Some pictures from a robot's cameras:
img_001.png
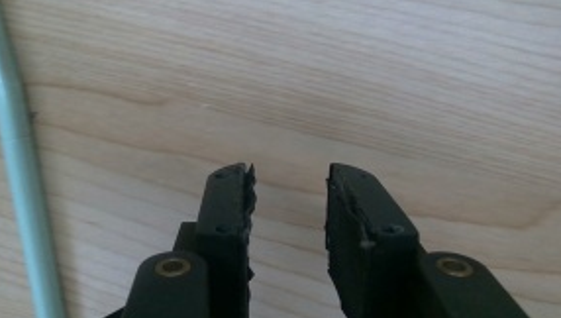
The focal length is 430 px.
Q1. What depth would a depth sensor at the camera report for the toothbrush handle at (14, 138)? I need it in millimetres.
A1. 137 mm

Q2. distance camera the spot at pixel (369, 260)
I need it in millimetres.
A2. 76 mm

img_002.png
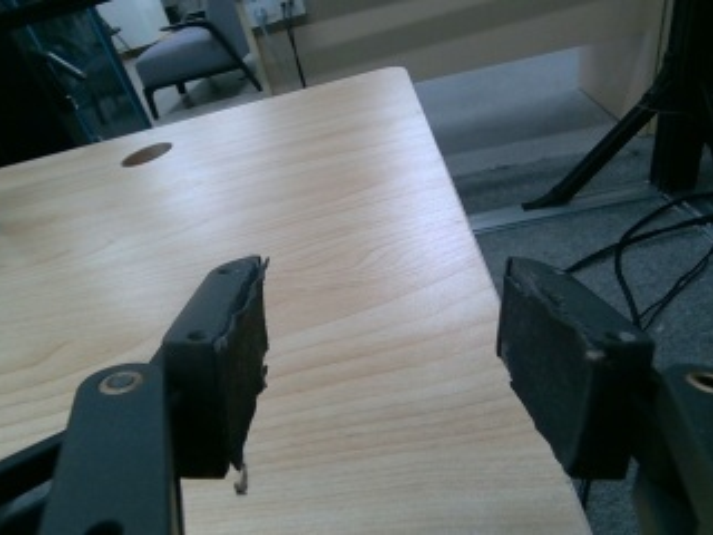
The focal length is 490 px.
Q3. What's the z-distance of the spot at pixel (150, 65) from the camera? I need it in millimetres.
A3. 2575 mm

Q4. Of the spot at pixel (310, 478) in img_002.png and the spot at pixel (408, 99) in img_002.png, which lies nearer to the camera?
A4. the spot at pixel (310, 478) in img_002.png

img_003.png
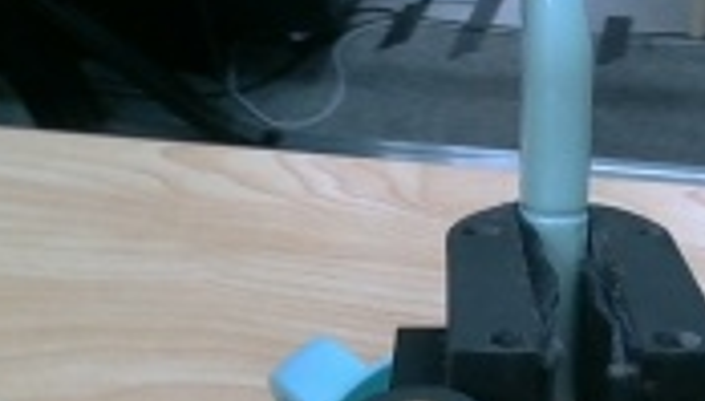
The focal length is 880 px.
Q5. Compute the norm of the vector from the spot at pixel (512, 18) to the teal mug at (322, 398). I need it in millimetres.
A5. 1511 mm

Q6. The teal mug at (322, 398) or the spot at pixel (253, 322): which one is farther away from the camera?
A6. the spot at pixel (253, 322)

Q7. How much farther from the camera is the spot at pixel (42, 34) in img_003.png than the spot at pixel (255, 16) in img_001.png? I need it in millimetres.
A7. 1305 mm

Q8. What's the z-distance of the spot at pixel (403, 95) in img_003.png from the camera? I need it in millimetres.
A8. 1514 mm

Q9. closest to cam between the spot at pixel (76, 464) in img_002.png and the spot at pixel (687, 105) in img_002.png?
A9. the spot at pixel (76, 464) in img_002.png

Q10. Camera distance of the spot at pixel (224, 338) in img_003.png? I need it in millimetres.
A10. 330 mm

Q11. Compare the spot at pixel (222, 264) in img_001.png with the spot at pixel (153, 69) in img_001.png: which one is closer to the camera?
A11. the spot at pixel (222, 264) in img_001.png

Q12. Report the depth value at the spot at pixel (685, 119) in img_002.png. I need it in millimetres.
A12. 1205 mm

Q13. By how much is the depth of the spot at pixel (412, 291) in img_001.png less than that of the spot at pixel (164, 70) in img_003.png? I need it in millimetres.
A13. 1418 mm

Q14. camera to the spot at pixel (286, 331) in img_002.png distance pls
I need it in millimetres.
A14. 200 mm

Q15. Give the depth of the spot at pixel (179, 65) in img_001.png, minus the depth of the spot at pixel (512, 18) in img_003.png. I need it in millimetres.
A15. -1480 mm

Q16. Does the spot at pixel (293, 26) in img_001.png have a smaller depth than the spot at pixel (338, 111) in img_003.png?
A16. yep

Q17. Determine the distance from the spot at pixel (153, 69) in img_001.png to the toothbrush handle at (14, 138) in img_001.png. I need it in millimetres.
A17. 52 mm

